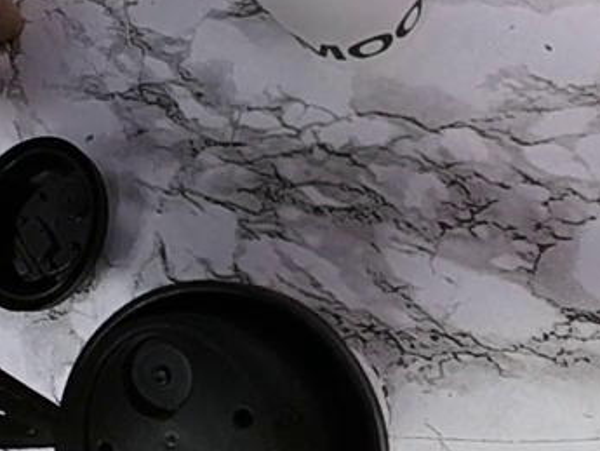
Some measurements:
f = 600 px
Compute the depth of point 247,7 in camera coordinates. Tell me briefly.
Depth: 28.8 cm.
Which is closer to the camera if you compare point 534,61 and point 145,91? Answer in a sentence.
Point 534,61 is in front.
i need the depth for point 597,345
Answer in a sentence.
It's about 21.4 cm away.
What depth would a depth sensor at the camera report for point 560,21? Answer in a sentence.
I'd say 24.0 cm.
